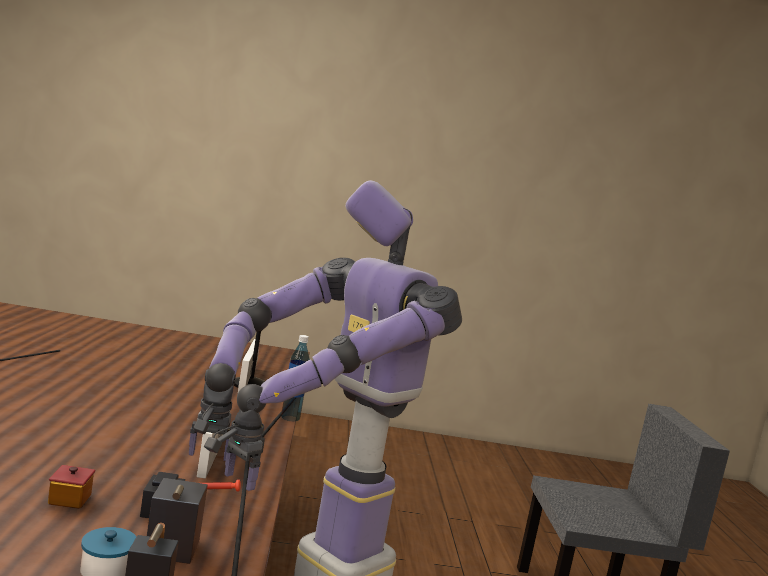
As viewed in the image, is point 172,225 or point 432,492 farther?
point 172,225

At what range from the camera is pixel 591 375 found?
5.01 m

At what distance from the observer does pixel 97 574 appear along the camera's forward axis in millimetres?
1455

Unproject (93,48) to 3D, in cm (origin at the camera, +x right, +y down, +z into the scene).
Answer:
(-179.0, -147.6, 450.7)

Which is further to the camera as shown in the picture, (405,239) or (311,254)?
(311,254)

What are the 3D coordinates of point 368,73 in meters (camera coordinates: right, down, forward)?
(-0.098, -1.352, 4.611)

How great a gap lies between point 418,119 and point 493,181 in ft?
2.07

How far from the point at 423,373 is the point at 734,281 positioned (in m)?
3.89

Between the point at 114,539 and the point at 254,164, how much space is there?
11.266 feet

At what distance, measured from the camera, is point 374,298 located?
171.6 cm

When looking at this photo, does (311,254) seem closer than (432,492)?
No

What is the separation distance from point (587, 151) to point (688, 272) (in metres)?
1.08

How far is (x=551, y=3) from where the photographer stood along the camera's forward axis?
4596mm

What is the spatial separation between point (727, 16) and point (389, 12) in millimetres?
2157

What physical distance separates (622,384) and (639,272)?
2.561 feet

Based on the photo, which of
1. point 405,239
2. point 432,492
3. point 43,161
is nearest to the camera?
point 405,239

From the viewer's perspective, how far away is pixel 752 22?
4.67 metres

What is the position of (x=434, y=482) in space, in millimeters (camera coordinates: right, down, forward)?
(290, 1116, 4198)

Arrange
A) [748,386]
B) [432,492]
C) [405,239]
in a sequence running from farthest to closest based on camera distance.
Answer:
[748,386]
[432,492]
[405,239]

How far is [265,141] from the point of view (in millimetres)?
4648

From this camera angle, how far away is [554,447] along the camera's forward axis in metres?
5.08

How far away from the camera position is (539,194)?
4.79m

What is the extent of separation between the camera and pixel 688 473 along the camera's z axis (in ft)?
9.45
